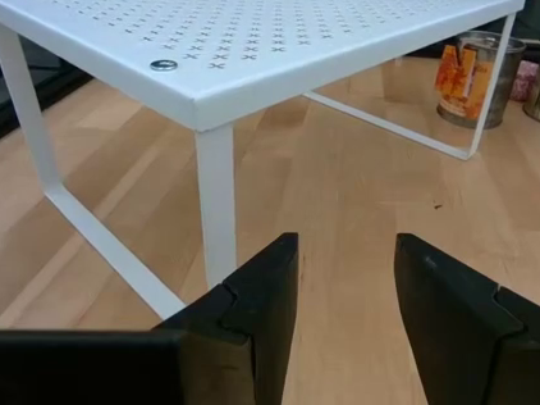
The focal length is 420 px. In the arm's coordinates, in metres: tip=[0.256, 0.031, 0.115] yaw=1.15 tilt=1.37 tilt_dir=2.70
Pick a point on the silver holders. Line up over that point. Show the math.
Silver holders: pixel (471, 72)
Going straight down, the gripper lands: below the image
Gap right in the image ≈ 0.169 m
Gap up in the image ≈ 0.350 m
Image right, in the arm's axes = (cos(yaw), sin(yaw)) = (cos(1.15), sin(1.15)) = (0.408, 0.913)
Image up, in the arm's axes = (-sin(yaw), cos(yaw)) = (-0.913, 0.408)
Move = gap right * image right + gap up * image up = 0.169 * (0.408, 0.913) + 0.350 * (-0.913, 0.408) = (-0.251, 0.297) m
Target = tip + move = (0.256, 0.031) + (-0.251, 0.297) = (0.005, 0.328) m
Distance to move = sqrt((-0.251)^2 + 0.297^2) = 0.389 m
Lined up before moving (within 0.02 m)? 0.389 >= 0.02, so no
